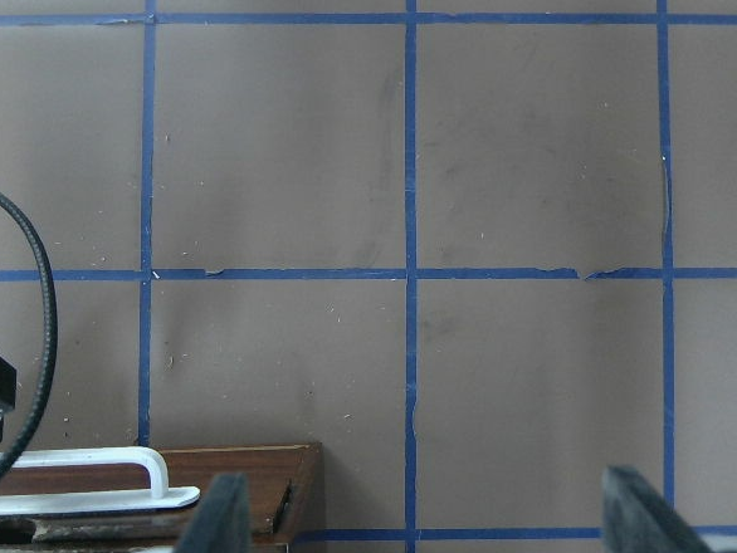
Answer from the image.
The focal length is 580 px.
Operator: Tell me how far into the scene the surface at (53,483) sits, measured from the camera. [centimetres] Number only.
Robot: 44.4
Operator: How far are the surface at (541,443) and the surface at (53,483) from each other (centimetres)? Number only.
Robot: 40.9
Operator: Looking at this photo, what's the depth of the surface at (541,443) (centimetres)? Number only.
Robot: 53.9
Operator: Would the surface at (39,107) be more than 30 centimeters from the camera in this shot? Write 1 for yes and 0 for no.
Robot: 1
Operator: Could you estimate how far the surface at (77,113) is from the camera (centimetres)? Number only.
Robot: 54.3
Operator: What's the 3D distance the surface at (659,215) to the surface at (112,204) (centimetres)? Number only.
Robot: 50.8
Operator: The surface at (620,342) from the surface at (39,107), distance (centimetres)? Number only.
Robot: 58.2
